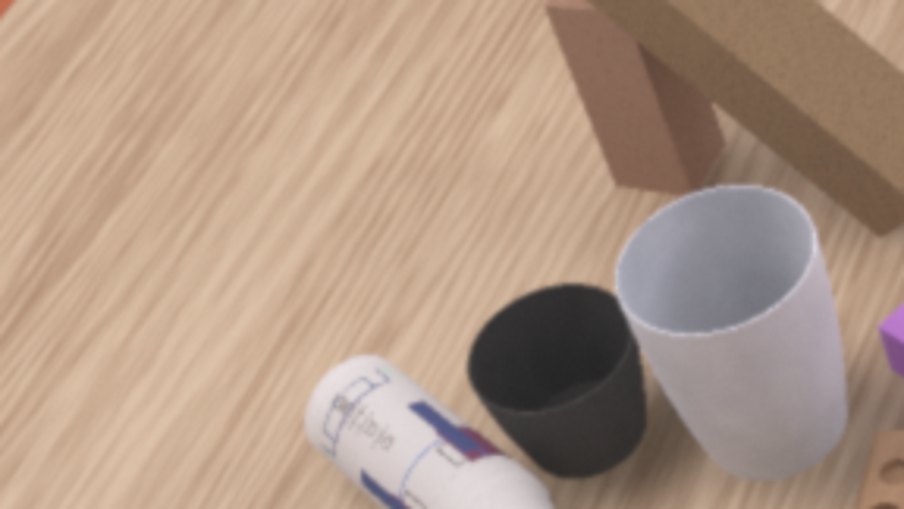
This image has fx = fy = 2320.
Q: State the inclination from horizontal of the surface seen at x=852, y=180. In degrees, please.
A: around 90°
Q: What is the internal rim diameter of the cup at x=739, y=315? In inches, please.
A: around 3.6 inches
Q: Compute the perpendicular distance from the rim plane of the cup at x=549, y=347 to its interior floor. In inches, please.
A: around 2.4 inches
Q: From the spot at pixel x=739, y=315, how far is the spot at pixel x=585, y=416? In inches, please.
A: around 3.8 inches
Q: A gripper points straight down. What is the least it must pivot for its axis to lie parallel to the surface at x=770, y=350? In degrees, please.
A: around 2°
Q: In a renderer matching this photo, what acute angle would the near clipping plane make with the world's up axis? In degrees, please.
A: around 40°
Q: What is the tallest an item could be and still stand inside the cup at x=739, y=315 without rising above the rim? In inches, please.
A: around 4.3 inches
